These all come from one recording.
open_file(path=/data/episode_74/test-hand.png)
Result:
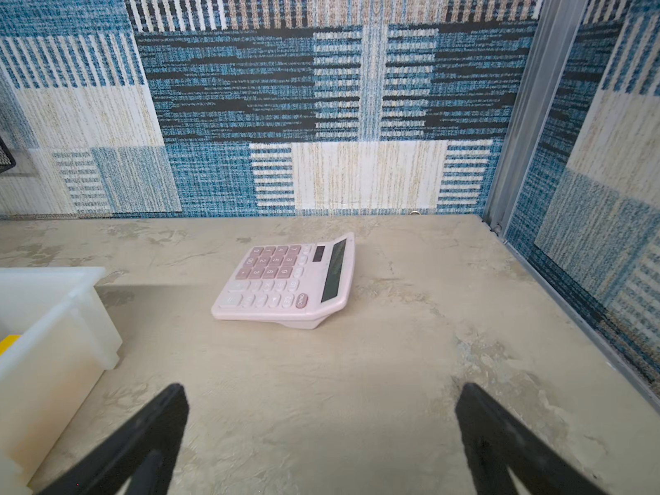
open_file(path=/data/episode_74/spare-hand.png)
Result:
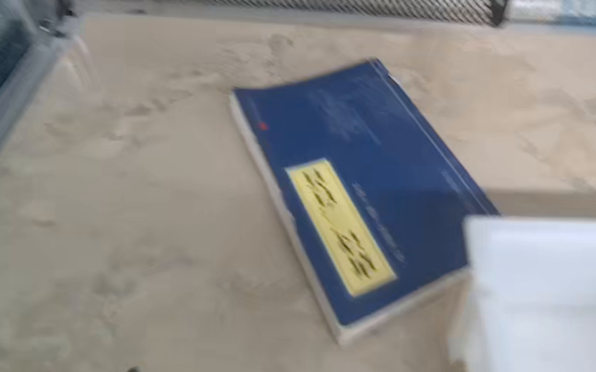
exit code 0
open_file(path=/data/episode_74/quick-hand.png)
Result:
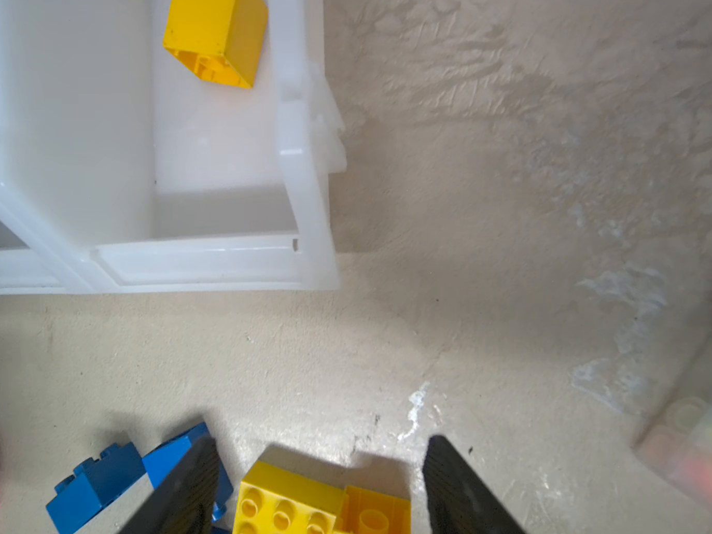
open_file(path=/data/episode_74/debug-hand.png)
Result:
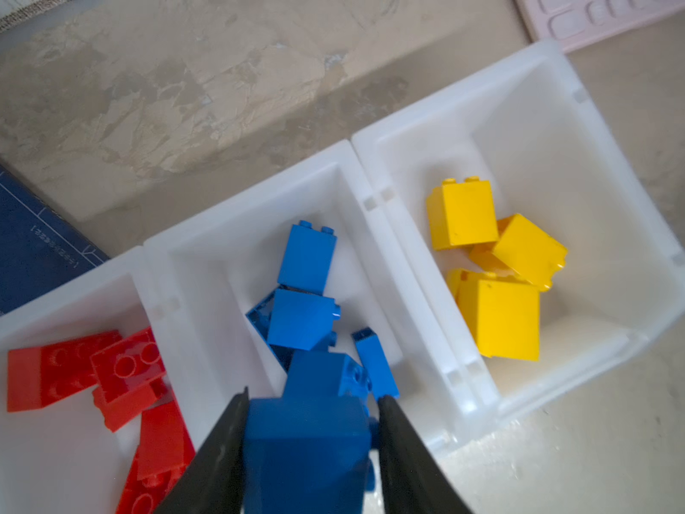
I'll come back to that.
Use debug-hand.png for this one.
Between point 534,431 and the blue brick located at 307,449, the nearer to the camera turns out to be the blue brick located at 307,449.
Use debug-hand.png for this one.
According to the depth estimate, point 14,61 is 222 mm from the camera.
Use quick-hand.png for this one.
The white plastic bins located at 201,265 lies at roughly 144 mm from the camera.
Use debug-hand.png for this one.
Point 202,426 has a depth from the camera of 134 mm.
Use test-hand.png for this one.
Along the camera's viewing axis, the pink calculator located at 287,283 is 296 mm out.
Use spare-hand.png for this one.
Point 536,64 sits 379 mm from the camera.
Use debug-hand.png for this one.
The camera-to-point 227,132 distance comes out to 225 mm.
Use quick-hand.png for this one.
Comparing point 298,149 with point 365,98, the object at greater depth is point 365,98.
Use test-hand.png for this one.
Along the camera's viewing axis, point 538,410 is 217 mm out.
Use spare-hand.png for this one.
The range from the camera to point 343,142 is 333 mm.
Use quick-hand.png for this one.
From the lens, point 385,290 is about 173 mm away.
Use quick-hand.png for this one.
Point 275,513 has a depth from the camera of 160 mm.
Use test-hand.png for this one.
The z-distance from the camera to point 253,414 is 212 mm.
